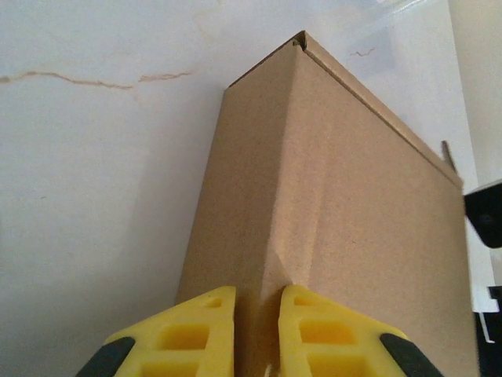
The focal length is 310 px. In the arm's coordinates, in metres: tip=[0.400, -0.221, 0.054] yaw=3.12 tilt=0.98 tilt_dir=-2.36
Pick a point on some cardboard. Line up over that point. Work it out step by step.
Cardboard: pixel (325, 198)
Where the gripper would land: (192, 292)
Error right in the image: about 0.024 m
Error up in the image: about 0.034 m
Image right, in the arm's axes = (cos(yaw), sin(yaw)) = (cos(3.12), sin(3.12)) = (-1.000, 0.022)
Image up, in the arm's axes = (-sin(yaw), cos(yaw)) = (-0.022, -1.000)
Move = error right * image right + error up * image up = 0.024 * (-1.000, 0.022) + 0.034 * (-0.022, -1.000) = (-0.025, -0.033) m
New position = tip + move = (0.400, -0.221) + (-0.025, -0.033) = (0.375, -0.254) m
Length of the move = sqrt((-0.025)^2 + (-0.033)^2) = 0.041 m
Lined up already (within 0.02 m)? 0.041 >= 0.02, so no
